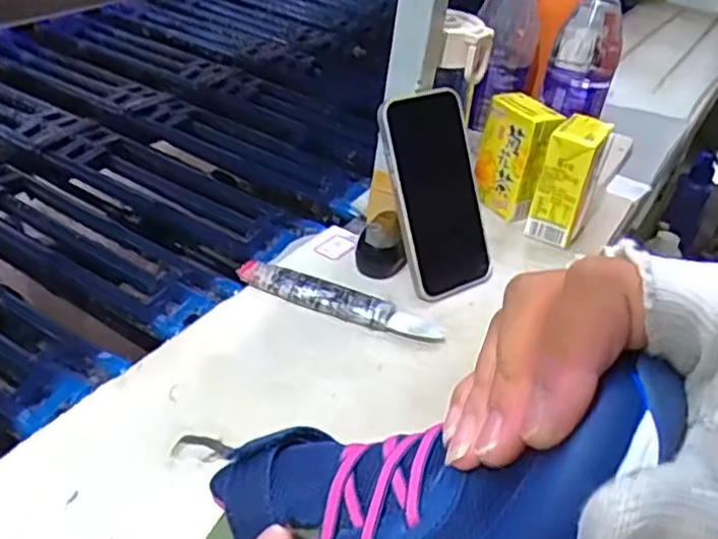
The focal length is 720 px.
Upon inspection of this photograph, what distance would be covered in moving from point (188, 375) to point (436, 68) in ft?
1.035

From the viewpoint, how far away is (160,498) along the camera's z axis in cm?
40.8

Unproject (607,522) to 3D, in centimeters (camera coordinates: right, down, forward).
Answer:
(6.0, 6.1, 17.3)

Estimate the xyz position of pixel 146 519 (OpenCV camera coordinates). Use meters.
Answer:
(-0.117, 0.138, 0.396)

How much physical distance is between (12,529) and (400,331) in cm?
28.2

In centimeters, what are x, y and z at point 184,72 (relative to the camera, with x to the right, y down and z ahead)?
(-26.3, -29.6, 108.1)

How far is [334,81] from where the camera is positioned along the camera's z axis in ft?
3.636

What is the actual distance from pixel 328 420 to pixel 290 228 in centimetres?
33.7

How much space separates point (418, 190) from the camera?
0.569 metres

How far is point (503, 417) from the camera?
211 mm

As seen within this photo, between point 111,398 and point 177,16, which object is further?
point 177,16

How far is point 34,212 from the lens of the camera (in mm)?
734

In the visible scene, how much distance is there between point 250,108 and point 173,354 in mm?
588

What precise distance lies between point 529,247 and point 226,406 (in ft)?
1.089

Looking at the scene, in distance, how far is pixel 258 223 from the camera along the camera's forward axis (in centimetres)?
77.6

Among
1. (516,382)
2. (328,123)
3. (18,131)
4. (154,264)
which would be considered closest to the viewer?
(516,382)

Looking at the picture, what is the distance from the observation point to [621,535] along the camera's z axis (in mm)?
172

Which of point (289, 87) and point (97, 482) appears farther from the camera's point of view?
point (289, 87)

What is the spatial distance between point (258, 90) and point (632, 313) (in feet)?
3.105

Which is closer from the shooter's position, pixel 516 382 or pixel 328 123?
pixel 516 382

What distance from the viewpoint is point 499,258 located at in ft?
2.102

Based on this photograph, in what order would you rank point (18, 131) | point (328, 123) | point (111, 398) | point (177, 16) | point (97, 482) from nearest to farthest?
point (97, 482) → point (111, 398) → point (18, 131) → point (328, 123) → point (177, 16)

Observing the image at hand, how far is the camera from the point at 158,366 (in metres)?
0.496
